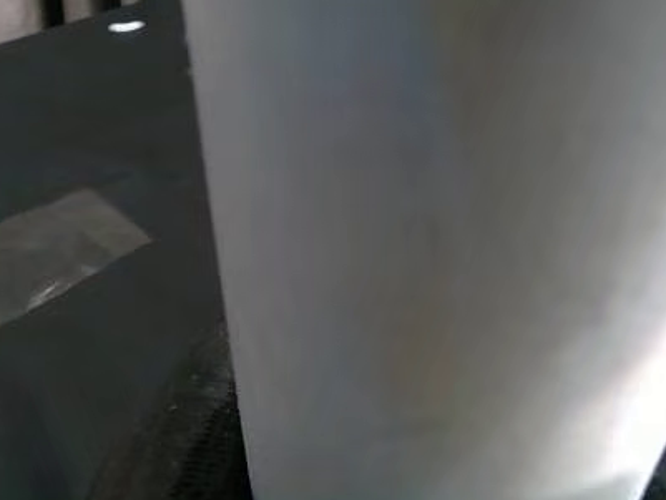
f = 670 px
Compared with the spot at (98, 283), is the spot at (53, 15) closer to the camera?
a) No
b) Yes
a)

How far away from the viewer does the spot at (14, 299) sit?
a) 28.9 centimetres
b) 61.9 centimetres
a)

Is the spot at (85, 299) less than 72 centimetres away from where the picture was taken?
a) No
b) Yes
b)

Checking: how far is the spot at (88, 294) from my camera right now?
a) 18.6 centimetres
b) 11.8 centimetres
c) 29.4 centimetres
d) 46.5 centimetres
c)

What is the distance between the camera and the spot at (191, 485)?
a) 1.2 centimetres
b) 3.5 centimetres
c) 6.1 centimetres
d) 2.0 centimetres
c)

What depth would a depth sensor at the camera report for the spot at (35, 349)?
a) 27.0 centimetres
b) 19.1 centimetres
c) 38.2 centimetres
a)

